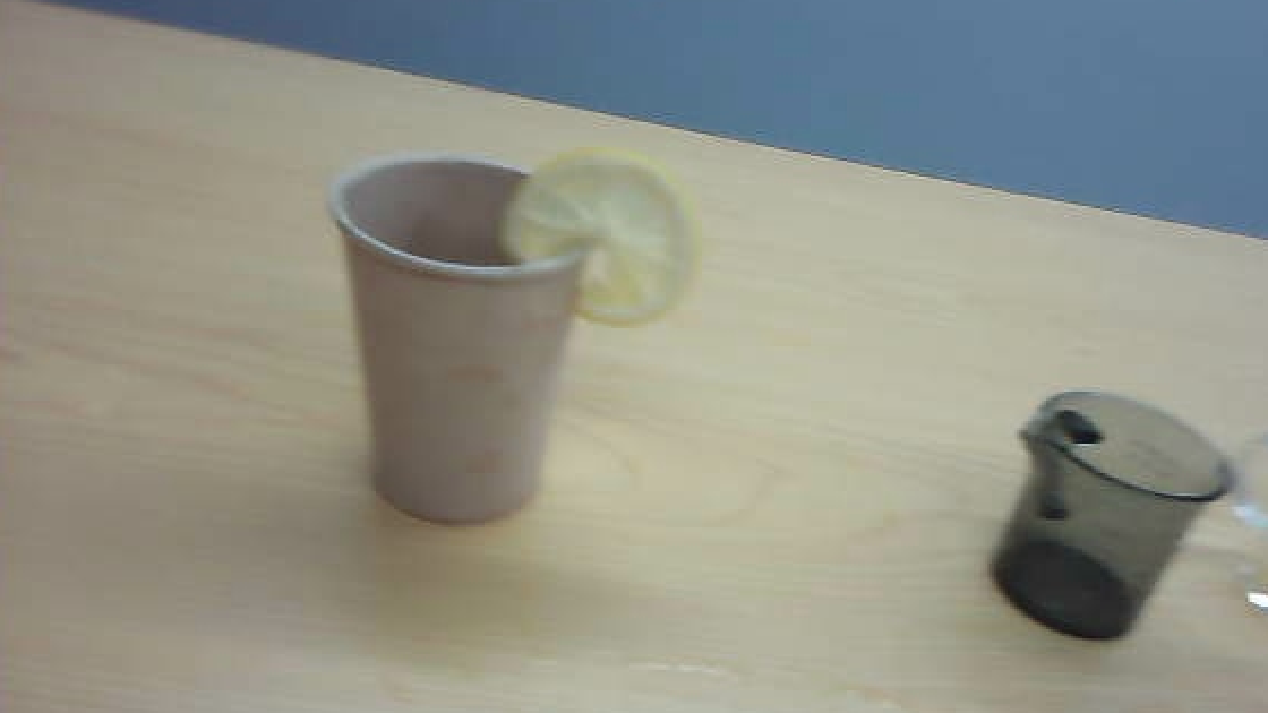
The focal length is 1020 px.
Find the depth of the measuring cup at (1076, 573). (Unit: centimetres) approx. 32.2 centimetres
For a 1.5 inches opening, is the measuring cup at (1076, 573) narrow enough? no
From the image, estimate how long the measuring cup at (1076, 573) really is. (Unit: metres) approx. 0.080 metres
